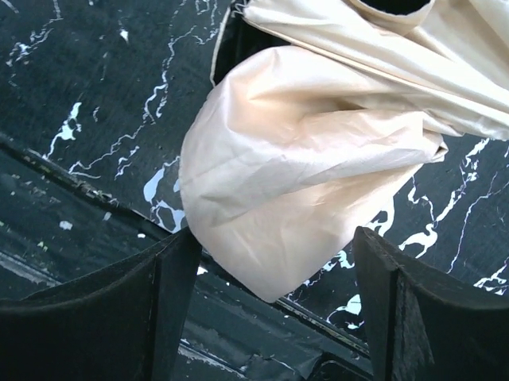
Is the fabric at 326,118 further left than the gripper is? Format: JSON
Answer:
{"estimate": false}
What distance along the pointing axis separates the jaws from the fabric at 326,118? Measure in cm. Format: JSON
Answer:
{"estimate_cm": 3.2}
